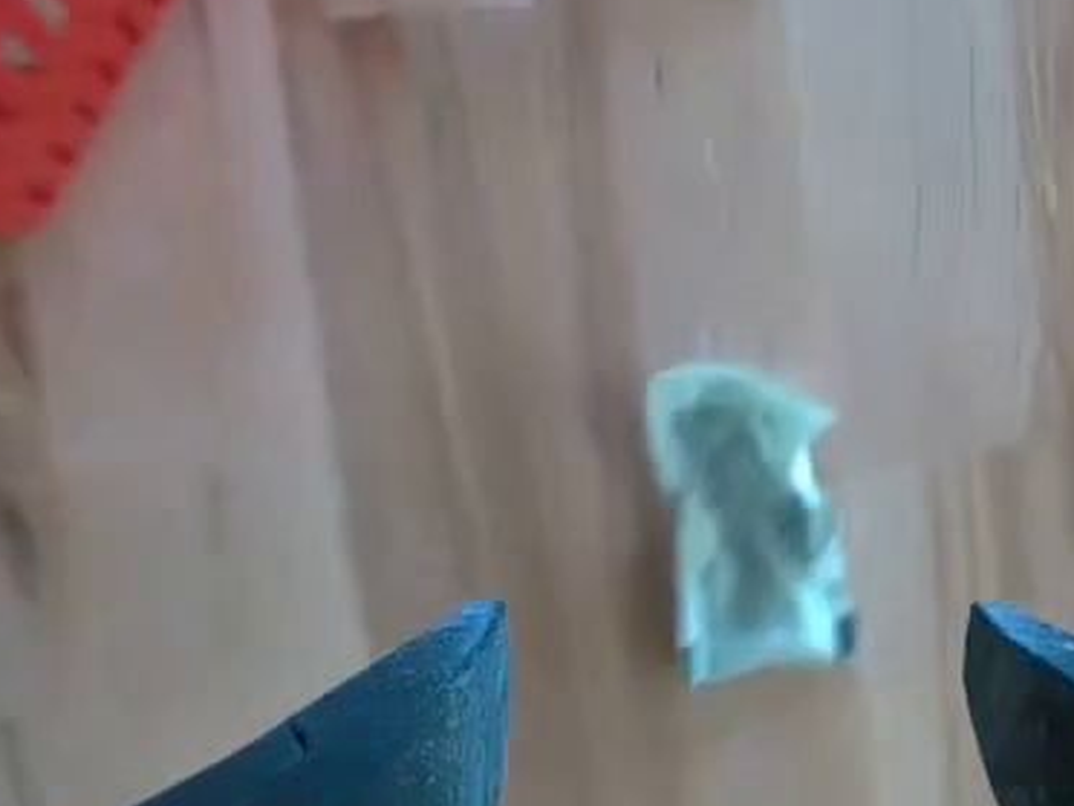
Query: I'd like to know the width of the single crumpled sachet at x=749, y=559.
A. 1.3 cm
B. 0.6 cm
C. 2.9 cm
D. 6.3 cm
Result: C. 2.9 cm
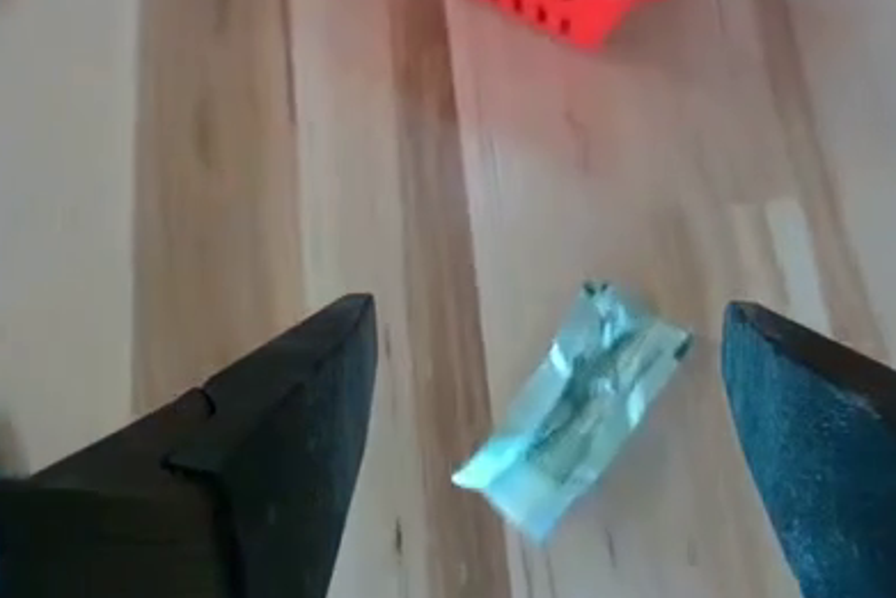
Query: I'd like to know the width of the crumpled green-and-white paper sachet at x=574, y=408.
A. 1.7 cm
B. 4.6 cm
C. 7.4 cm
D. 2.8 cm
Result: D. 2.8 cm
